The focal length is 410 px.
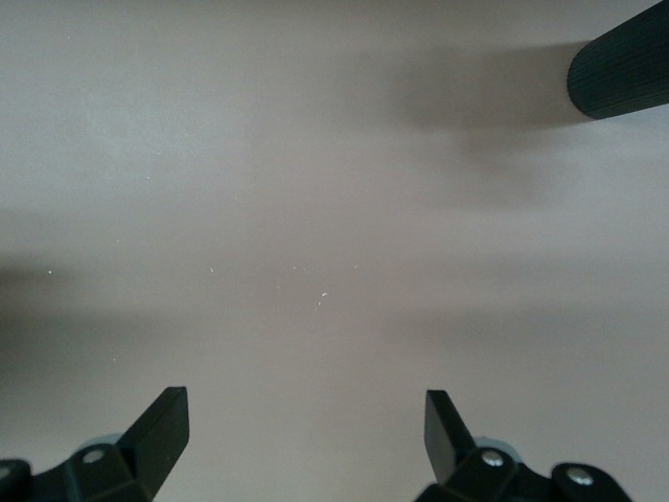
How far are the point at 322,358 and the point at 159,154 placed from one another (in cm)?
34.7

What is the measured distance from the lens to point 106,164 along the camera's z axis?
519 millimetres

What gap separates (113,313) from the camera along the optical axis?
55.6cm

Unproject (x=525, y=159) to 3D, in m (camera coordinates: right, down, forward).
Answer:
(0.241, -0.120, 0.516)

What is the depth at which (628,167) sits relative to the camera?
0.518 metres

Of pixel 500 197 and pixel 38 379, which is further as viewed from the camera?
pixel 38 379

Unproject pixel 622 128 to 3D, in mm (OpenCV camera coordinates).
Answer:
(363, -158, 509)

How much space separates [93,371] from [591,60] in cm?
75.0

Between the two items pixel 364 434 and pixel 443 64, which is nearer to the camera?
pixel 443 64

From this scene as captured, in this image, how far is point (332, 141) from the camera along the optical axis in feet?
1.683

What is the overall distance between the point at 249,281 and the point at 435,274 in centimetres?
25.1

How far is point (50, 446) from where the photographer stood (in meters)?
0.594

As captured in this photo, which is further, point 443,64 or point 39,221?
point 39,221

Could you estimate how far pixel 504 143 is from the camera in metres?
0.513

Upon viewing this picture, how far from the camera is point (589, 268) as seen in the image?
1.776ft

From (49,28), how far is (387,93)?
42.1cm

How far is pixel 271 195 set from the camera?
0.525m

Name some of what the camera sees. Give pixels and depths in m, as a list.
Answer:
- dark ribbed cylinder (622,68): 0.394 m
